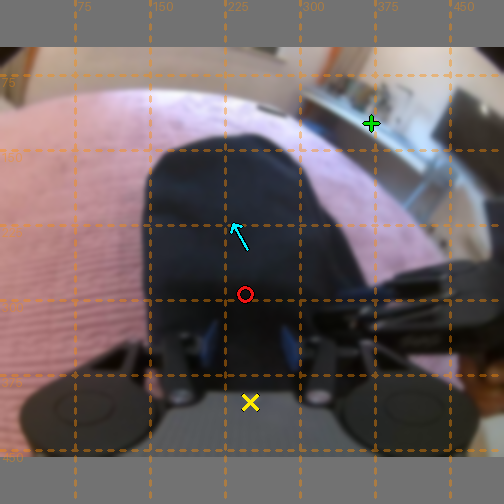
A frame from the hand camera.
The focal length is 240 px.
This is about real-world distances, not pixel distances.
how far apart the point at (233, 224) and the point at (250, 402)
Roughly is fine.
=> Approx. 16 cm
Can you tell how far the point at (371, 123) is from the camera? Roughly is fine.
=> Approx. 117 cm
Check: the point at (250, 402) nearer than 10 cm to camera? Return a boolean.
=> True
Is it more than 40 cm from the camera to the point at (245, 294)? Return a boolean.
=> False
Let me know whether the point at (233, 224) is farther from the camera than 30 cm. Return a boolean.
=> False
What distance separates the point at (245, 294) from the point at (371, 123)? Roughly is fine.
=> Approx. 162 cm
